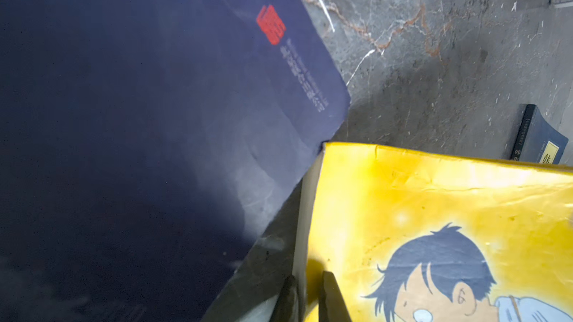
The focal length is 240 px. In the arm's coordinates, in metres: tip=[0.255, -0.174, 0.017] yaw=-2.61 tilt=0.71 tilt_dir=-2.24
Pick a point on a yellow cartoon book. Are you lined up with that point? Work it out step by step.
Yellow cartoon book: pixel (492, 263)
Where the gripper would land if it went straight down: (308, 293)
Offset right in the image ≈ 0.071 m
Offset up in the image ≈ 0.002 m
Image right, in the arm's axes = (cos(yaw), sin(yaw)) = (cos(-2.61), sin(-2.61)) = (-0.862, -0.507)
Image up, in the arm's axes = (-sin(yaw), cos(yaw)) = (0.507, -0.862)
Move = offset right * image right + offset up * image up = 0.071 * (-0.862, -0.507) + 0.002 * (0.507, -0.862) = (-0.060, -0.038) m
Goal = tip + move = (0.255, -0.174) + (-0.060, -0.038) = (0.195, -0.212) m
Length of the move = sqrt((-0.060)^2 + (-0.038)^2) = 0.071 m
Lined up (within 0.02 m)? 0.071 >= 0.02, so no
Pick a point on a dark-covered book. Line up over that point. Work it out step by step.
Dark-covered book: pixel (540, 143)
Where the gripper would land if it went straight down: (308, 293)
Offset right in the image ≈ 0.405 m
Offset up in the image ≈ 0.006 m
Image right, in the arm's axes = (cos(yaw), sin(yaw)) = (cos(-2.61), sin(-2.61)) = (-0.862, -0.507)
Image up, in the arm's axes = (-sin(yaw), cos(yaw)) = (0.507, -0.862)
Move = offset right * image right + offset up * image up = 0.405 * (-0.862, -0.507) + 0.006 * (0.507, -0.862) = (-0.346, -0.211) m
Goal = tip + move = (0.255, -0.174) + (-0.346, -0.211) = (-0.091, -0.385) m
Length of the move = sqrt((-0.346)^2 + (-0.211)^2) = 0.405 m
Lined up already (within 0.02 m)? 0.405 >= 0.02, so no
